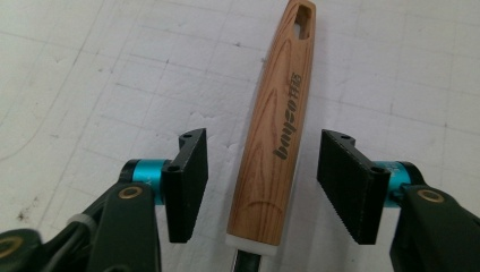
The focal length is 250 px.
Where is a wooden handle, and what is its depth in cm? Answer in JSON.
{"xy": [268, 160], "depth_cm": 9.4}
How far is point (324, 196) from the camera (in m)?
0.111
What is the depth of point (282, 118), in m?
0.100
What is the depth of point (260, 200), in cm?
9.0
